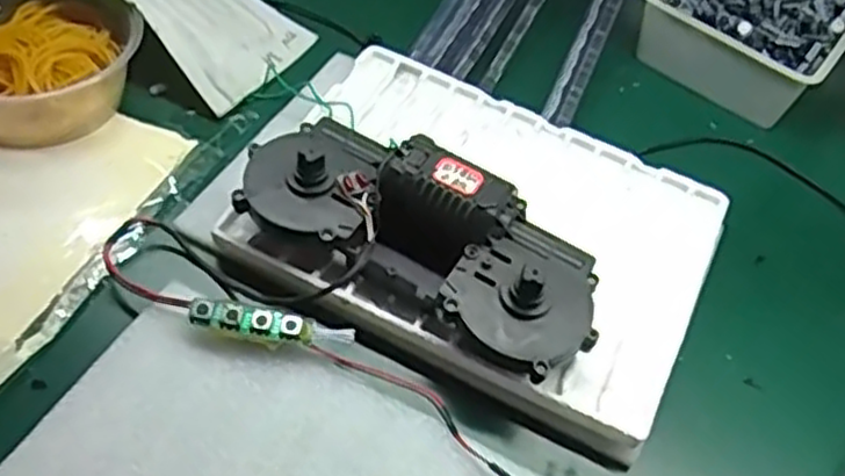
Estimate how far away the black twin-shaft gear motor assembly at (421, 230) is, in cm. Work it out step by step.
Edges: (245, 167), (597, 336)
Real span ≈ 22.8 cm
Span in the image = √((597 − 245)² + (336 − 167)²) = 390 px
Focal length ≈ 830 px
Depth = focal length × real span ÷ span in the image = 830 × 22.8 ÷ 390 = 48.5 cm
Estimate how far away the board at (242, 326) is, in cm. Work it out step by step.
Edges: (188, 306), (312, 338)
Real span ≈ 7.0 cm
Span in the image = √((312 − 188)² + (338 − 306)²) = 128 px
Depth = focal length × real span ÷ span in the image = 830 × 7.0 ÷ 128 = 45.4 cm
